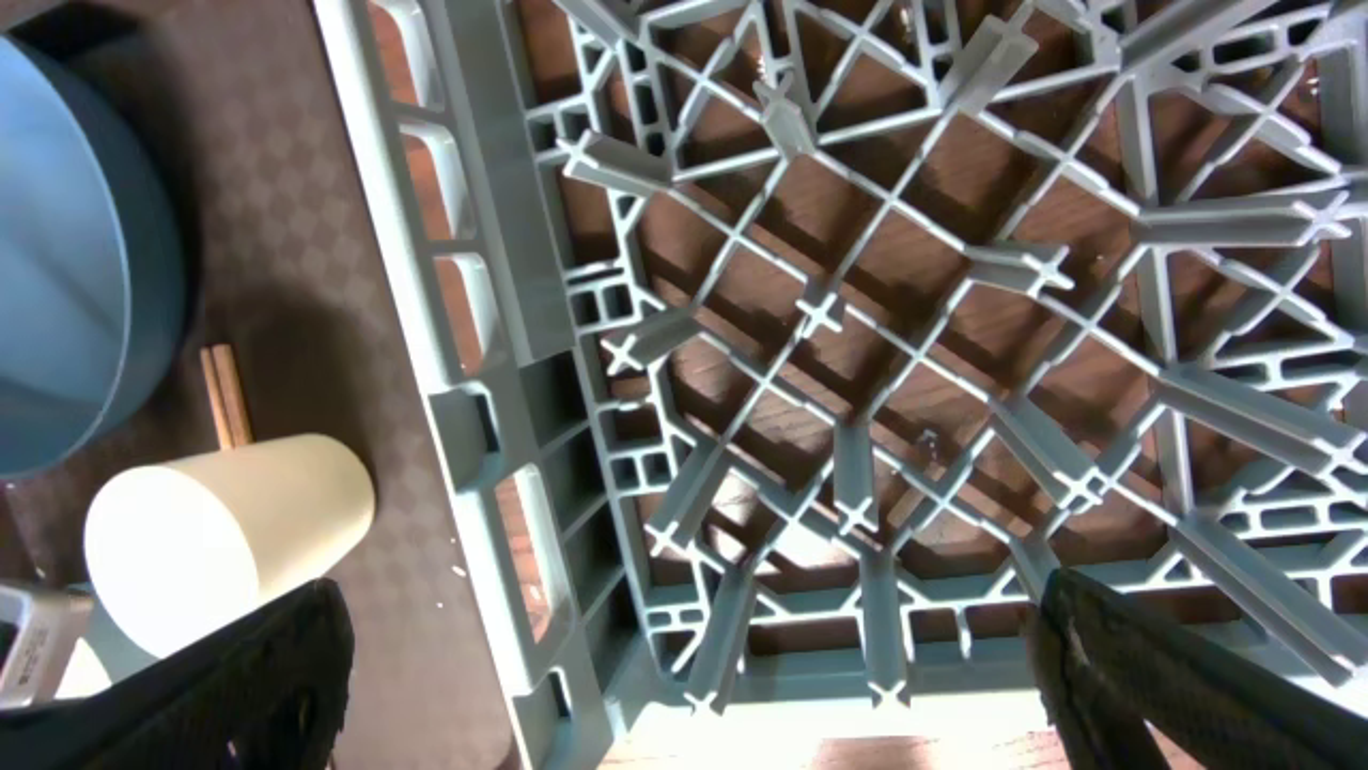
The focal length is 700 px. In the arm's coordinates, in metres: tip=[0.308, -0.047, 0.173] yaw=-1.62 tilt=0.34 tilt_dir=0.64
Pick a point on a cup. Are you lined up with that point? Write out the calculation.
Cup: at (225, 533)
Going straight down, the gripper lands at: (778, 404)
Error right in the image ≈ -0.183 m
Error up in the image ≈ -0.043 m
Image right, in the arm's axes = (cos(yaw), sin(yaw)) = (cos(-1.62), sin(-1.62)) = (-0.049, -0.999)
Image up, in the arm's axes = (-sin(yaw), cos(yaw)) = (0.999, -0.049)
Move = error right × image right + error up × image up = -0.183 × (-0.049, -0.999) + (-0.043) × (0.999, -0.049) = (-0.034, 0.185) m
Target = tip + move = (0.308, -0.047) + (-0.034, 0.185) = (0.274, 0.138) m
Distance to move = √((-0.034)² + 0.185²) = 0.188 m
Lined up (within 0.02 m)? 0.188 ≥ 0.02, so no
